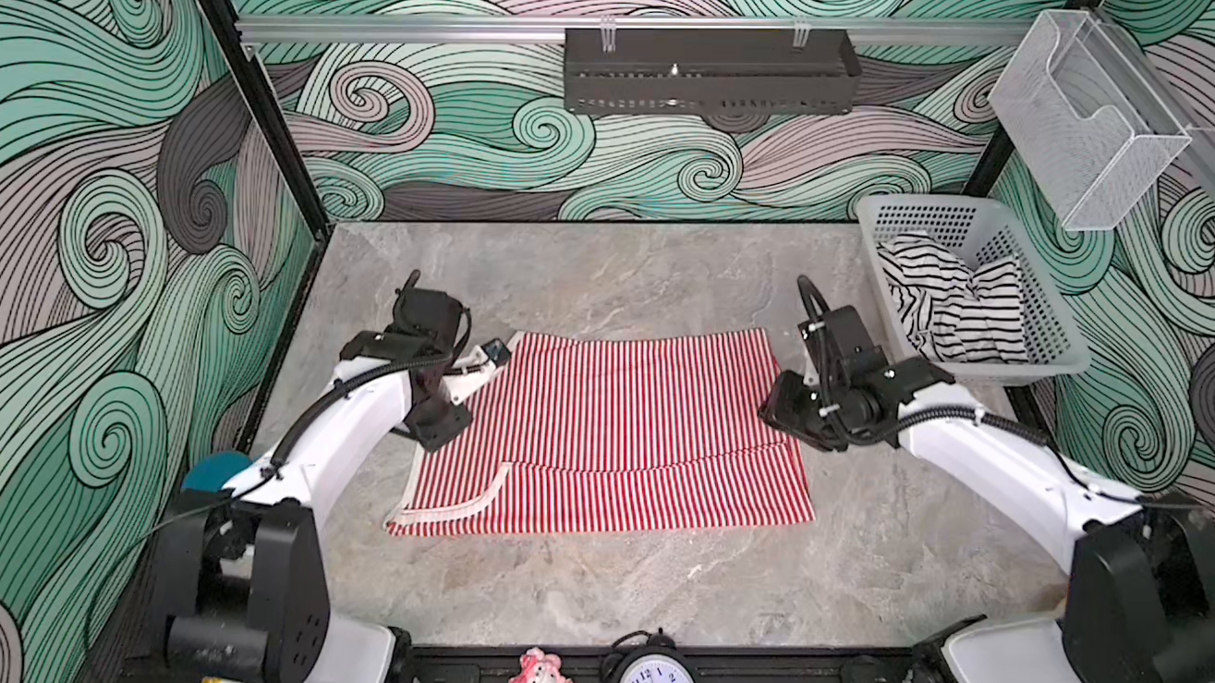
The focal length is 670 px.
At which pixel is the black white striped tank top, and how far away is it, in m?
(953, 310), 1.060 m
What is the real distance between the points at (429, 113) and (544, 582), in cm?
73.7
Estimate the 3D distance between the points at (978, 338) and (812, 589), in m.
0.487
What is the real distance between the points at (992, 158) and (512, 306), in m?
0.847
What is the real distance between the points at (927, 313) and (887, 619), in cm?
46.7
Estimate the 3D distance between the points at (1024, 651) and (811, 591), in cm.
31.1
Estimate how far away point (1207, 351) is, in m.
0.768
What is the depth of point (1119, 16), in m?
0.889
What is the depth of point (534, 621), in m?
0.807
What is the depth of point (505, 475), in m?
0.915
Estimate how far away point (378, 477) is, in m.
0.925
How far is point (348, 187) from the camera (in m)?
1.218
